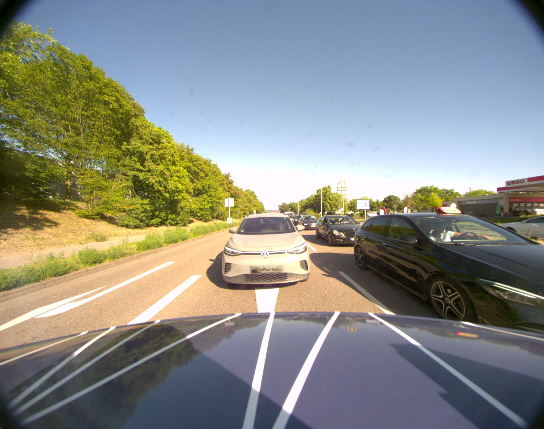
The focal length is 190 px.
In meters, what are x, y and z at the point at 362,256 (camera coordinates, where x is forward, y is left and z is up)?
(5.09, -2.40, -1.05)

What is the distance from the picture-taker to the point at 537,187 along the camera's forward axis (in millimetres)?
29971

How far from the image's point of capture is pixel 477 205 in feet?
129

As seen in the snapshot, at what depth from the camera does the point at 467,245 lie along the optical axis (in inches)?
145

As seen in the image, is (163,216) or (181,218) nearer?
(163,216)

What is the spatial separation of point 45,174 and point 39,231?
10.5ft

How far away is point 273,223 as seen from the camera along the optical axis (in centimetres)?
525

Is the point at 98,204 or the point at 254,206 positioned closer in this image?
the point at 98,204

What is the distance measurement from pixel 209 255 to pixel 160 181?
30.0 feet

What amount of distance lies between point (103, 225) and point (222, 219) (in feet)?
92.3

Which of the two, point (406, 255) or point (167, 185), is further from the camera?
point (167, 185)

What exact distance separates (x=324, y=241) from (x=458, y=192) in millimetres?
77098

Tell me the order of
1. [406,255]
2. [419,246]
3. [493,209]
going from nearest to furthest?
[406,255] < [419,246] < [493,209]

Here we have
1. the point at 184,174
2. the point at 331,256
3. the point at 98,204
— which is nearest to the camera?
the point at 331,256

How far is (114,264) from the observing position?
21.8 ft

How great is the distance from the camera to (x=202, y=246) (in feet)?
35.9

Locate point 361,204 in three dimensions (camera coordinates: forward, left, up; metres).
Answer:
(52.97, -24.55, 3.28)

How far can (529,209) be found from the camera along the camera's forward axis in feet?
114

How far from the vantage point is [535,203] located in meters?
34.8

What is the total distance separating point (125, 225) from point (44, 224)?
3.88m

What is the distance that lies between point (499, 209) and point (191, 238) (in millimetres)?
50911

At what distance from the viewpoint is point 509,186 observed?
92.3 feet

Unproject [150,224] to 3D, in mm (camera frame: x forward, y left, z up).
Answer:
(16424, 10526, -639)
